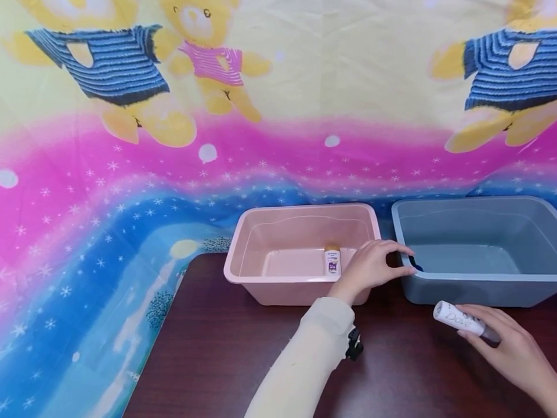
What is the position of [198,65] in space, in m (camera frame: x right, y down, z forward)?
(-0.127, -0.255, 0.447)

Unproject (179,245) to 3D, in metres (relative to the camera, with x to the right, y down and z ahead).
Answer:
(-0.268, 0.110, 0.768)

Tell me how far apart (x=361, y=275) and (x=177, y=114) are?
42.7 centimetres

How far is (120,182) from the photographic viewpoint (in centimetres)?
58.8

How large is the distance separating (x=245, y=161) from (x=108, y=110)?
25.1cm

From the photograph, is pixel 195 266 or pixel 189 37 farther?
pixel 195 266

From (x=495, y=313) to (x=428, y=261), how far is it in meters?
0.336

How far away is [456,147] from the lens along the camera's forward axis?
0.430m

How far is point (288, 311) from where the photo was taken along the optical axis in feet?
2.205

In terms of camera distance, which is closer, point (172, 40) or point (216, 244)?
point (172, 40)

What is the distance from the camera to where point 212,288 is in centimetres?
74.7

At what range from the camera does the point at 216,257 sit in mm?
811

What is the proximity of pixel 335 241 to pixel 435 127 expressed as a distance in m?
0.419

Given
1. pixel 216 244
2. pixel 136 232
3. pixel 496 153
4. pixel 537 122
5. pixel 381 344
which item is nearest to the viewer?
pixel 537 122

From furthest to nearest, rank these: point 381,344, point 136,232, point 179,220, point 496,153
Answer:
point 179,220
point 136,232
point 381,344
point 496,153

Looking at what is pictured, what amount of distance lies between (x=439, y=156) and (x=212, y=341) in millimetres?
638

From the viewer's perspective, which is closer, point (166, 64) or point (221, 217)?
point (166, 64)

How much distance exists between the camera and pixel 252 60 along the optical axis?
1.275 ft

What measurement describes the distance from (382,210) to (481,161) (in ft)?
0.793

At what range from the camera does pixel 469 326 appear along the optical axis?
41.0 centimetres

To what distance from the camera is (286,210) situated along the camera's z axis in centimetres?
66.3

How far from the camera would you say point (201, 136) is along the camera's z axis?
1.698 feet

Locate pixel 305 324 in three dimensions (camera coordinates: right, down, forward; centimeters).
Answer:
(4.0, 18.6, 39.2)
